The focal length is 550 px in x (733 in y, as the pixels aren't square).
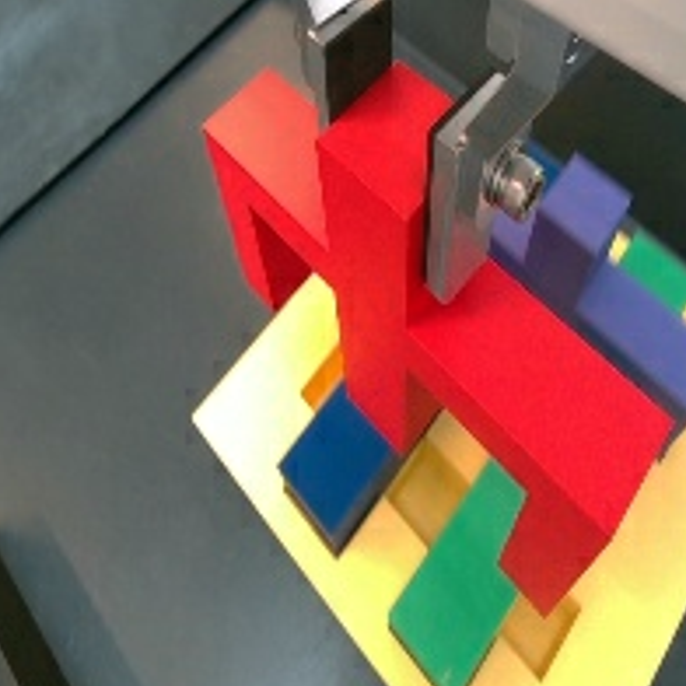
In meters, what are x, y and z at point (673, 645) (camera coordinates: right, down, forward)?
(0.180, 0.123, 0.286)

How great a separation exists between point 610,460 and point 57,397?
1.158 ft

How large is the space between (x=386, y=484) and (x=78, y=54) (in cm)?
36.2

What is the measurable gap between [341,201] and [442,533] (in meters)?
0.140

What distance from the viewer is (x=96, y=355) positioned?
1.256 ft

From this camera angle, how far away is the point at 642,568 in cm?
25.1

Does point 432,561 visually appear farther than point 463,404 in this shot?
Yes

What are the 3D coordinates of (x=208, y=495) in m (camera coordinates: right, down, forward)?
(-0.082, 0.070, 0.341)

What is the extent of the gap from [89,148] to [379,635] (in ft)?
1.225

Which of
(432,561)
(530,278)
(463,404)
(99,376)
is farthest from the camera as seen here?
(99,376)

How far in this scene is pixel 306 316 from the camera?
316 millimetres

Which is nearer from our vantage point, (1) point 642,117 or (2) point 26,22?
(1) point 642,117

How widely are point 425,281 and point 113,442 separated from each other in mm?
278

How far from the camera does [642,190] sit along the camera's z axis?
374 millimetres

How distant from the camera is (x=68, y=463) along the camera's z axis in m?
0.357

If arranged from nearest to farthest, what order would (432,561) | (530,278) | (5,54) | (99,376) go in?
(432,561) < (530,278) < (99,376) < (5,54)

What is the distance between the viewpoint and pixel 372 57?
14.0 cm

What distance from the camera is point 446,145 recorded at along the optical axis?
0.366 feet

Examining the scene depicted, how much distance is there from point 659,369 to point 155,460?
0.948 ft

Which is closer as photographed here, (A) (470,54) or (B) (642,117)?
(B) (642,117)

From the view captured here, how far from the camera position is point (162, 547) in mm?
333

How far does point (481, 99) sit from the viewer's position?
0.115 m

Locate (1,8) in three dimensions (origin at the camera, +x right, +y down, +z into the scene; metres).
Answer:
(-0.255, -0.188, 0.416)
